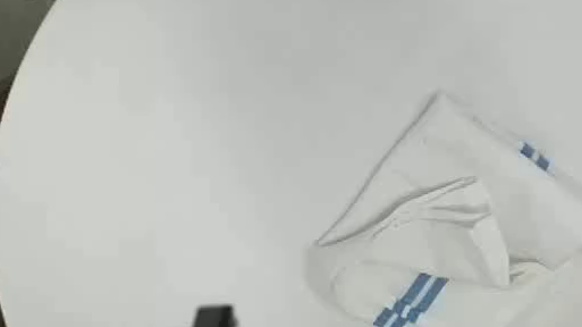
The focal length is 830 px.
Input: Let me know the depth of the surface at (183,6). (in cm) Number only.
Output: 65.1
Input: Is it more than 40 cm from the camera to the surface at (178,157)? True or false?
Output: True.
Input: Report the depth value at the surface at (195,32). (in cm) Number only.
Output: 65.8
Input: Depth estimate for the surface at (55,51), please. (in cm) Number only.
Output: 69.1
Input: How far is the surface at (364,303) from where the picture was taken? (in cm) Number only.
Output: 73.1
